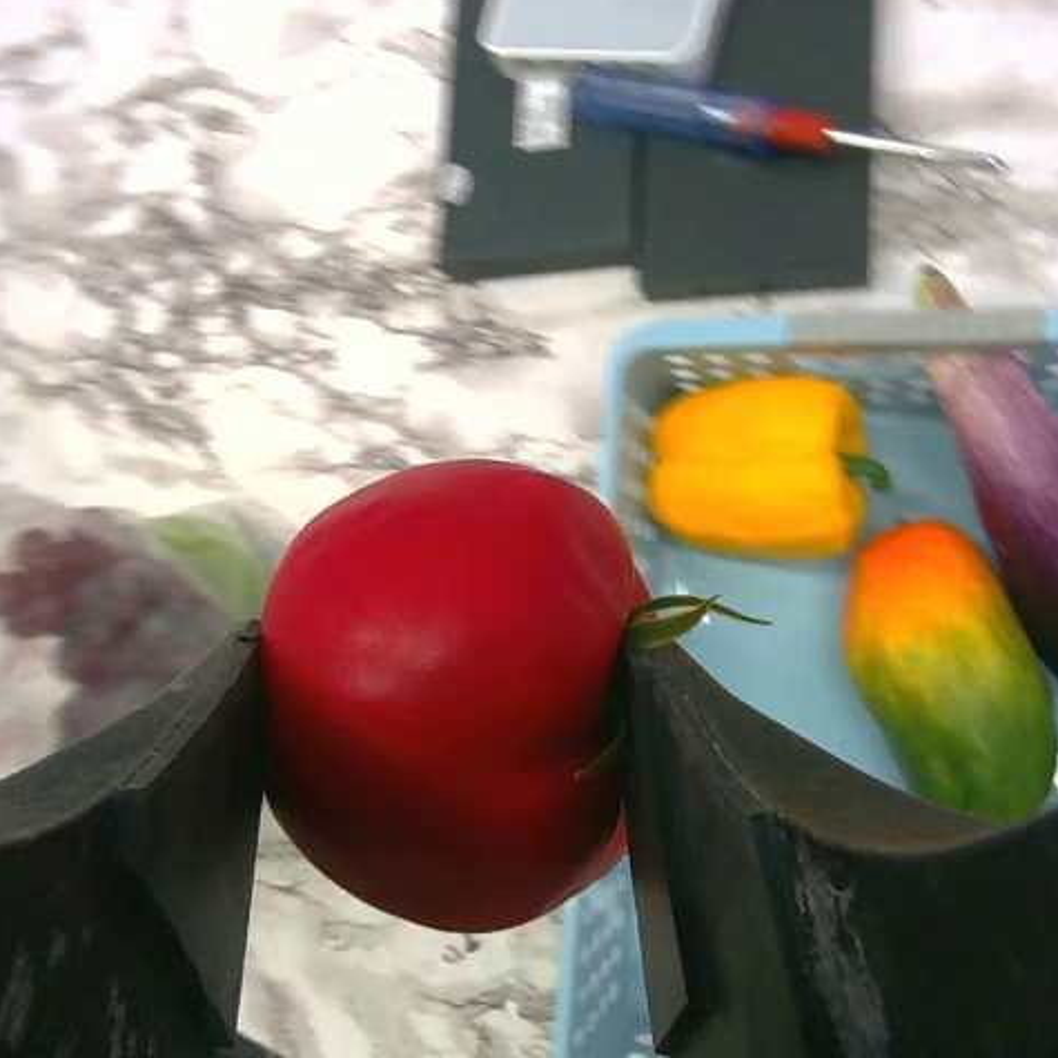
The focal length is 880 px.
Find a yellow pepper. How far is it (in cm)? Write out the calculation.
Pixel: (756, 466)
Opposite edges: (651, 465), (880, 465)
Size in pixels = 880 − 651 = 229 px
Physical size ≈ 8.7 cm
Distance from the camera = focal length × physical size / size in pixels = 880 × 8.7 / 229 = 33.4 cm
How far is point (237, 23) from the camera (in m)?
0.53
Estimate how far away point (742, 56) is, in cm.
38.8
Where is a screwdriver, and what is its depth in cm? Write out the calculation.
Pixel: (633, 101)
Opposite edges: (572, 91), (1006, 168)
Size in pixels = √((1006 − 572)² + (168 − 91)²) = 441 px
Physical size ≈ 19.3 cm
Distance from the camera = focal length × physical size / size in pixels = 880 × 19.3 / 441 = 38.5 cm
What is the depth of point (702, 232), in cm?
38.8
